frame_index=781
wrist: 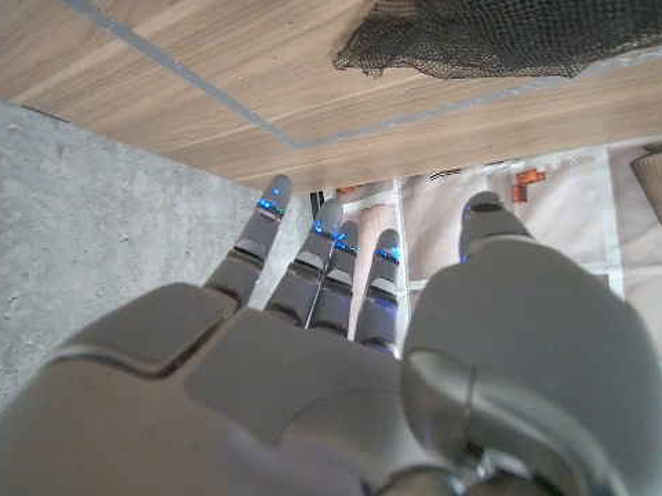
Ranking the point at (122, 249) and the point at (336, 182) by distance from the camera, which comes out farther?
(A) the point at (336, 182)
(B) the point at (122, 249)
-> (A)
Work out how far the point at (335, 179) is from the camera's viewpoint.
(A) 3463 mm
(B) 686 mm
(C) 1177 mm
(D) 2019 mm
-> (B)
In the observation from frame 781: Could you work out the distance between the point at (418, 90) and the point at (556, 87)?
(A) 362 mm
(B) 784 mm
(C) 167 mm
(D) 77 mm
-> (C)
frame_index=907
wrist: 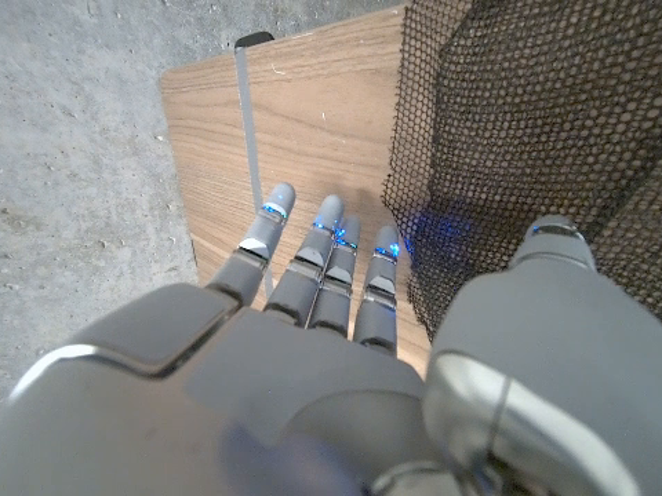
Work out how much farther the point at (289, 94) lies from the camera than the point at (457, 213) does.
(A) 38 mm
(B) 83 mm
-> (B)
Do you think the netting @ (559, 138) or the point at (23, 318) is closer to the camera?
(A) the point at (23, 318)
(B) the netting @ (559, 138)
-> (B)
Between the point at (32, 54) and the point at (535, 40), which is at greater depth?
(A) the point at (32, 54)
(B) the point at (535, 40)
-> (A)
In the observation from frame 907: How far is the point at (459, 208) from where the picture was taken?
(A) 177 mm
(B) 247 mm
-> (A)
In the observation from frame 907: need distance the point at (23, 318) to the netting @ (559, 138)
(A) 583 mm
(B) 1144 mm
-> (A)
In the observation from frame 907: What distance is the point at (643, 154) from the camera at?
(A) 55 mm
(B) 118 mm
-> (B)
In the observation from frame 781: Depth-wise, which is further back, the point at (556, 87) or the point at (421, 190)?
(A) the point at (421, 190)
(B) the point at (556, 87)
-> (A)
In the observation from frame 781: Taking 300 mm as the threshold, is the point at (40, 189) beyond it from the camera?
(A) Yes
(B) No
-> (A)
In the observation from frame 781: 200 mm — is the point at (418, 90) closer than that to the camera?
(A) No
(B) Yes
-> (A)
